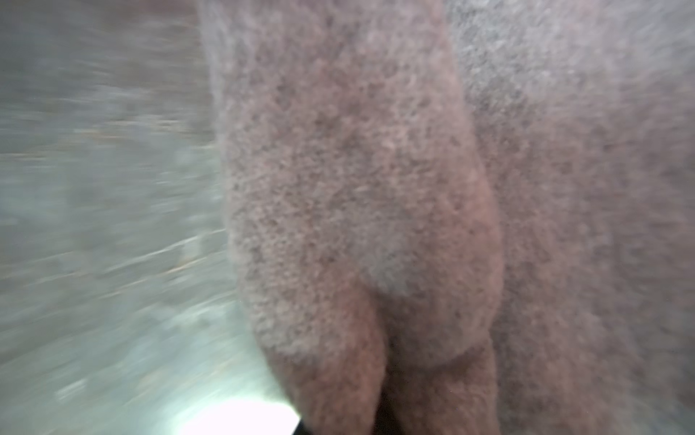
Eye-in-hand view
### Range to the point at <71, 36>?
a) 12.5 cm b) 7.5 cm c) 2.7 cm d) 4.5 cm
a) 12.5 cm

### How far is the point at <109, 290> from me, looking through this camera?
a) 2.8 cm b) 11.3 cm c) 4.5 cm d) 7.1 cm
b) 11.3 cm

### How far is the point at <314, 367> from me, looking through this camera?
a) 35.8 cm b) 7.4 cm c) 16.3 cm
b) 7.4 cm

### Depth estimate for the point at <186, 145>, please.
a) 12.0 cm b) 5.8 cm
a) 12.0 cm

